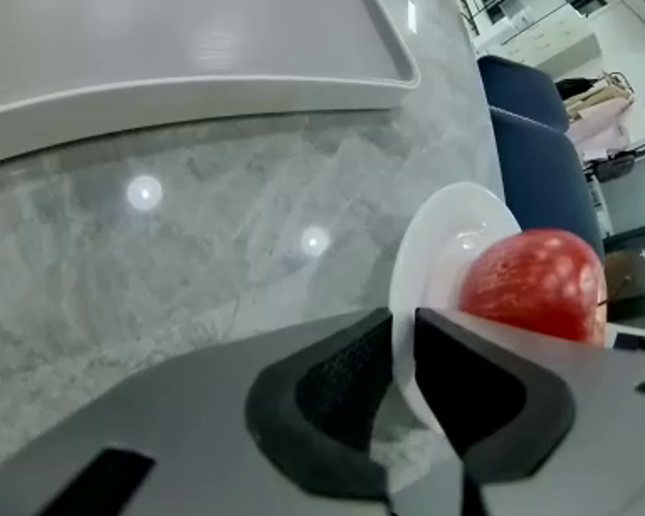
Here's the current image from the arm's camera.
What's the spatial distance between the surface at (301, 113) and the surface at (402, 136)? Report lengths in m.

0.091 metres

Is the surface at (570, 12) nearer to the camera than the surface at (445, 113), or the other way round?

the surface at (445, 113)

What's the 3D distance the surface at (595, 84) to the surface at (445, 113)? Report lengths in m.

3.254 metres

